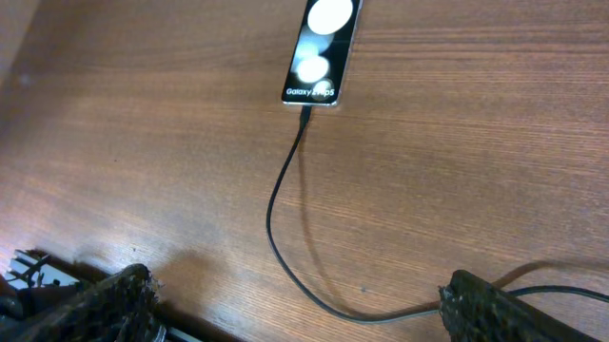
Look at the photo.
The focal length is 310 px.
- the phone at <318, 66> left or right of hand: right
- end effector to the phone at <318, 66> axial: 30.6 centimeters
